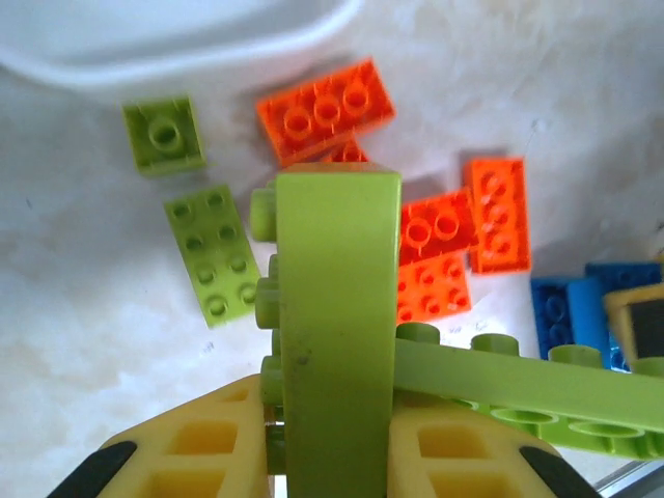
depth reading for the lime green lego at [338, 311] (millimeters): 66
more remote of point [601, 27] and point [225, 88]: point [601, 27]
depth at the white tray at [187, 46] (millimeters): 208
camera-to-point [210, 376] distance (millimeters): 212
point [514, 270] depth estimate (millimeters): 226
range to point [333, 122] (millimeters): 201
camera-to-point [364, 474] distance (millimeters): 72
